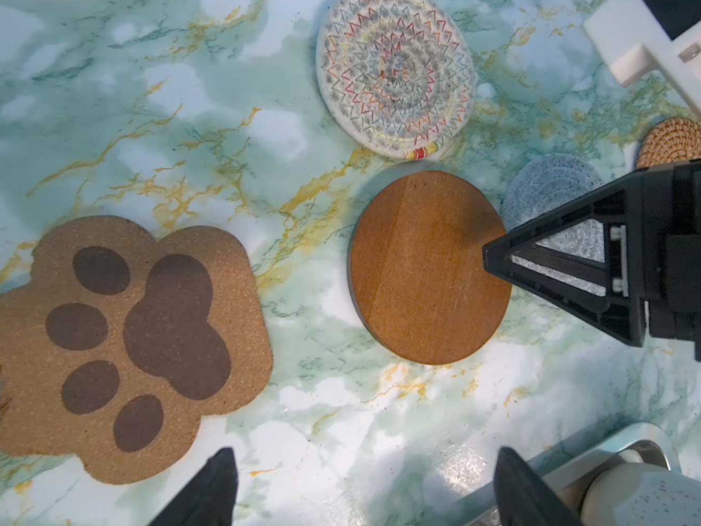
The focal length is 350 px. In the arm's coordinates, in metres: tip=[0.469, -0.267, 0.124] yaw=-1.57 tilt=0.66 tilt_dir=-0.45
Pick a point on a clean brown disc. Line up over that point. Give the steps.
Clean brown disc: pixel (431, 302)
Spot straight below the gripper: (297, 386)
Gap right in the image ≈ 0.078 m
Gap up in the image ≈ 0.044 m
Image right, in the arm's axes = (cos(yaw), sin(yaw)) = (cos(-1.57), sin(-1.57)) = (0.001, -1.000)
Image up, in the arm's axes = (-sin(yaw), cos(yaw)) = (1.000, 0.001)
Move = gap right * image right + gap up * image up = 0.078 * (0.001, -1.000) + 0.044 * (1.000, 0.001) = (0.044, -0.078) m
Goal = tip + move = (0.469, -0.267) + (0.044, -0.078) = (0.513, -0.345) m
Length of the move = sqrt(0.044^2 + (-0.078)^2) = 0.090 m
Lined up before moving (within 0.02 m)? 0.090 >= 0.02, so no
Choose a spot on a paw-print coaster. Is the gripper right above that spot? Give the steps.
Paw-print coaster: pixel (126, 346)
Spot straight below the gripper: (297, 386)
Gap right in the image ≈ -0.084 m
Gap up in the image ≈ 0.024 m
Image right, in the arm's axes = (cos(yaw), sin(yaw)) = (cos(-1.57), sin(-1.57)) = (0.001, -1.000)
Image up, in the arm's axes = (-sin(yaw), cos(yaw)) = (1.000, 0.001)
Move = gap right * image right + gap up * image up = -0.084 * (0.001, -1.000) + 0.024 * (1.000, 0.001) = (0.024, 0.084) m
Goal = tip + move = (0.469, -0.267) + (0.024, 0.084) = (0.493, -0.183) m
Length of the move = sqrt(0.024^2 + 0.084^2) = 0.087 m
Lined up (within 0.02 m)? 0.087 >= 0.02, so no
